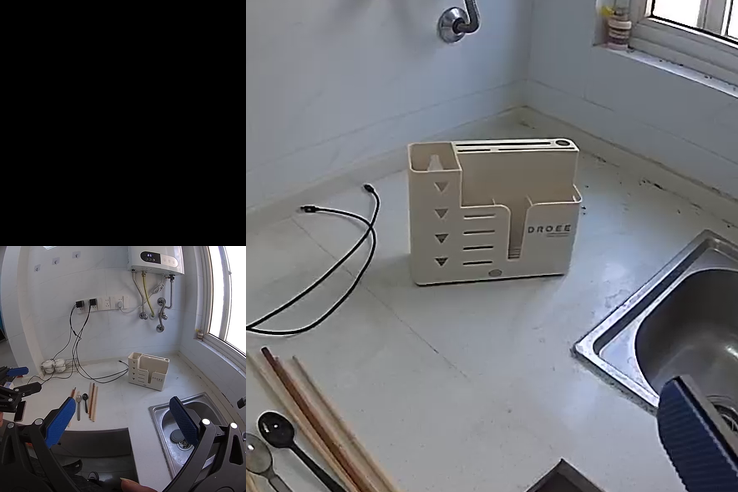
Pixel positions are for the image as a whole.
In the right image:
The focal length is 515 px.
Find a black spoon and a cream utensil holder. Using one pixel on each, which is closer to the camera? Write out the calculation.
Black spoon: at (301, 453), depth ≈ 45.9 cm
Cream utensil holder: at (493, 223), depth ≈ 62.0 cm
Compare the depths: 45.9 < 62.0
Answer: black spoon
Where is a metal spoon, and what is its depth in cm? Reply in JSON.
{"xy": [284, 490], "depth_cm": 42.7}
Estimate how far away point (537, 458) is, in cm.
46.9
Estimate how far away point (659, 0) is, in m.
0.842
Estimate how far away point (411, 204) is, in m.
0.593
